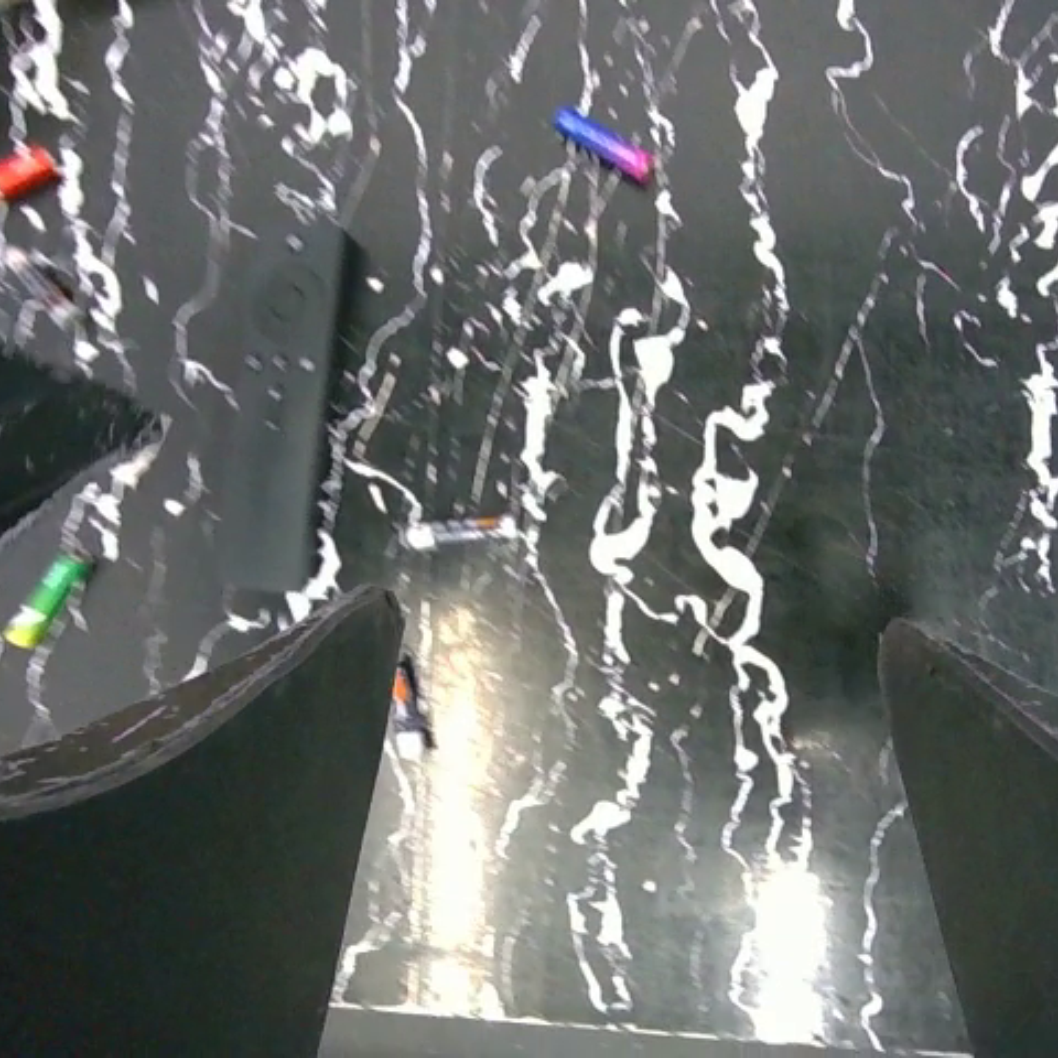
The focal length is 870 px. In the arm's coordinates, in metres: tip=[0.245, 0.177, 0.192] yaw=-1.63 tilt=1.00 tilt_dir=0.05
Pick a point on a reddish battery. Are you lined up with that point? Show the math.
Reddish battery: at (25, 170)
Where the gripper would land if lowered vertically: (723, 647)
Offset right in the image ≈ -0.298 m
Offset up in the image ≈ 0.210 m
Image right, in the arm's axes = (cos(yaw), sin(yaw)) = (cos(-1.63), sin(-1.63)) = (-0.059, -0.998)
Image up, in the arm's axes = (-sin(yaw), cos(yaw)) = (0.998, -0.059)
Move = offset right · image right + offset up · image up = -0.298 · (-0.059, -0.998) + 0.210 · (0.998, -0.059) = (0.227, 0.285) m
New position = tip + move = (0.245, 0.177) + (0.227, 0.285) = (0.472, 0.462) m
Distance to move = √(0.227² + 0.285²) = 0.364 m
Lined up (within 0.02 m)? 0.364 ≥ 0.02, so no
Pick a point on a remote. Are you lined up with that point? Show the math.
Remote: at (270, 541)
Where the gripper would land if lowered vertically: (723, 647)
Offset right in the image ≈ -0.183 m
Offset up in the image ≈ 0.045 m
Image right, in the arm's axes = (cos(yaw), sin(yaw)) = (cos(-1.63), sin(-1.63)) = (-0.059, -0.998)
Image up, in the arm's axes = (-sin(yaw), cos(yaw)) = (0.998, -0.059)
Move = offset right · image right + offset up · image up = -0.183 · (-0.059, -0.998) + 0.045 · (0.998, -0.059) = (0.056, 0.180) m
New position = tip + move = (0.245, 0.177) + (0.056, 0.180) = (0.301, 0.357) m
Distance to move = √(0.056² + 0.180²) = 0.189 m
Lined up (within 0.02 m)? 0.189 ≥ 0.02, so no
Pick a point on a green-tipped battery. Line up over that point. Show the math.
Green-tipped battery: at (69, 571)
Where the gripper would land if lowered vertically: (723, 647)
Offset right in the image ≈ -0.269 m
Offset up in the image ≈ 0.034 m
Image right, in the arm's axes = (cos(yaw), sin(yaw)) = (cos(-1.63), sin(-1.63)) = (-0.059, -0.998)
Image up, in the arm's axes = (-sin(yaw), cos(yaw)) = (0.998, -0.059)
Move = offset right · image right + offset up · image up = -0.269 · (-0.059, -0.998) + 0.034 · (0.998, -0.059) = (0.050, 0.266) m
New position = tip + move = (0.245, 0.177) + (0.050, 0.266) = (0.295, 0.443) m
Distance to move = √(0.050² + 0.266²) = 0.271 m
Lined up already (within 0.02 m)? 0.271 ≥ 0.02, so no
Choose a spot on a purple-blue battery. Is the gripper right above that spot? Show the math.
Purple-blue battery: at (587, 133)
Where the gripper would land if lowered vertically: (723, 647)
Offset right in the image ≈ -0.047 m
Offset up in the image ≈ 0.202 m
Image right, in the arm's axes = (cos(yaw), sin(yaw)) = (cos(-1.63), sin(-1.63)) = (-0.059, -0.998)
Image up, in the arm's axes = (-sin(yaw), cos(yaw)) = (0.998, -0.059)
Move = offset right · image right + offset up · image up = -0.047 · (-0.059, -0.998) + 0.202 · (0.998, -0.059) = (0.204, 0.035) m
New position = tip + move = (0.245, 0.177) + (0.204, 0.035) = (0.449, 0.212) m
Distance to move = √(0.204² + 0.035²) = 0.207 m
Lined up (within 0.02 m)? 0.207 ≥ 0.02, so no
